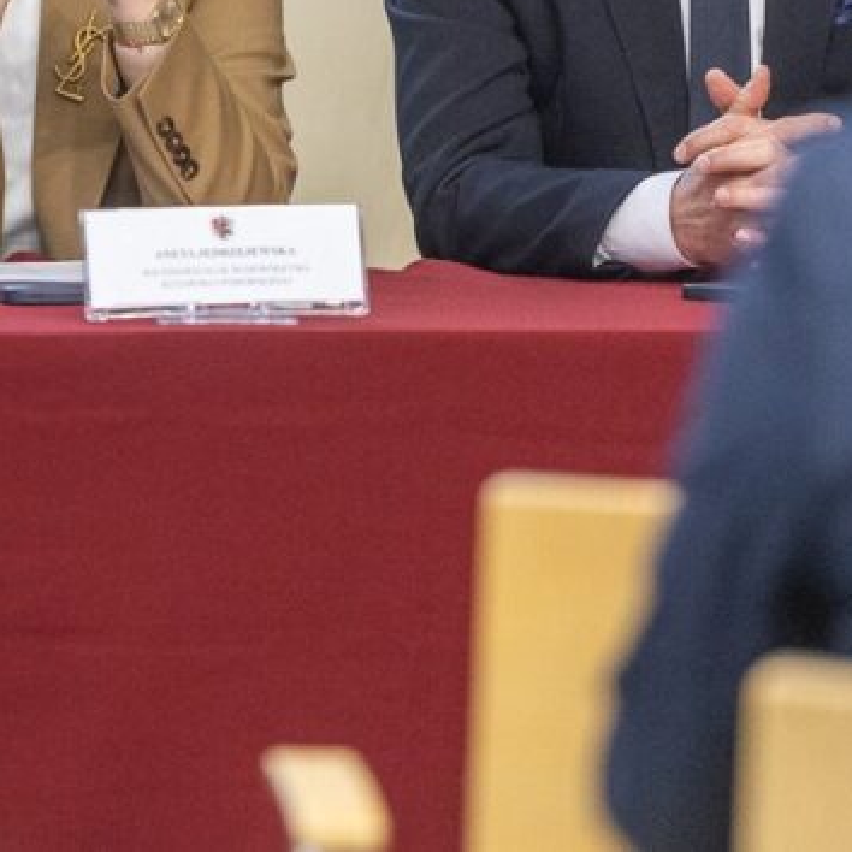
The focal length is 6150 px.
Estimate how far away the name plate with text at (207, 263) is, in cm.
500.8
